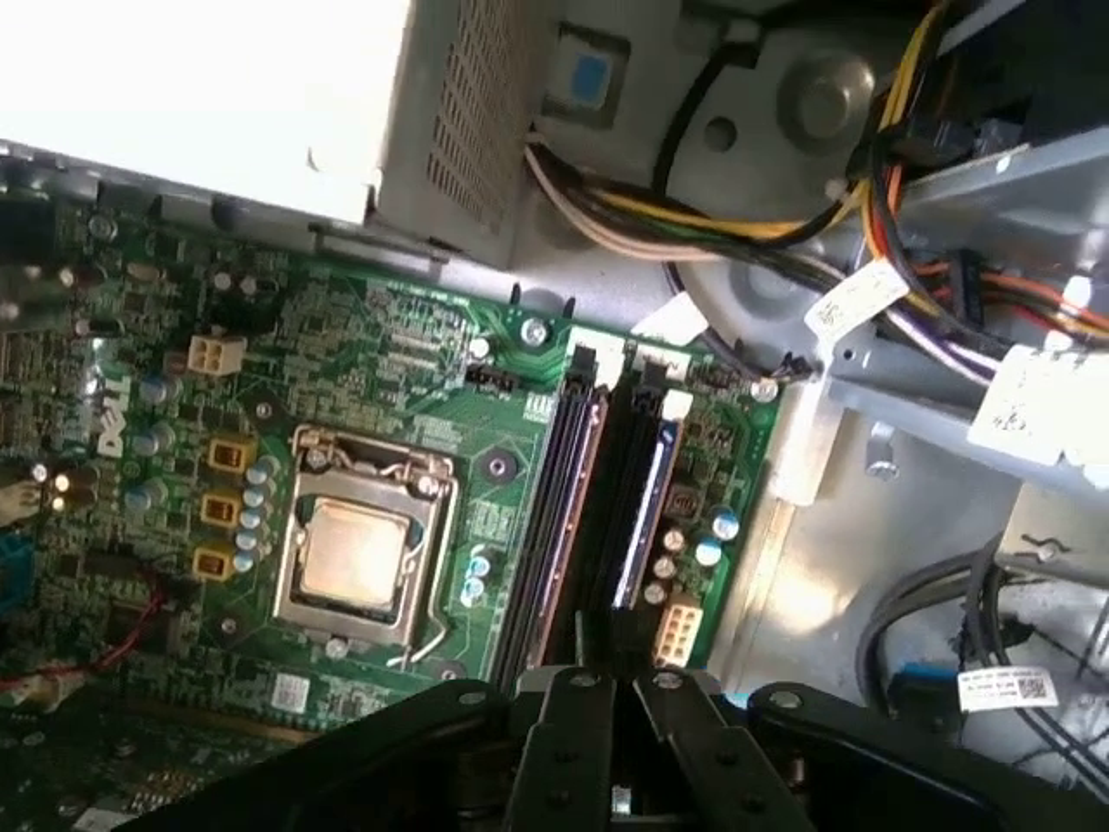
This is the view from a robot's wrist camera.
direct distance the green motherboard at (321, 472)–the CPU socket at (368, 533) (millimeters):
24
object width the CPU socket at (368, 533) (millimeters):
51
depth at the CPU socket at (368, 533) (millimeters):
215
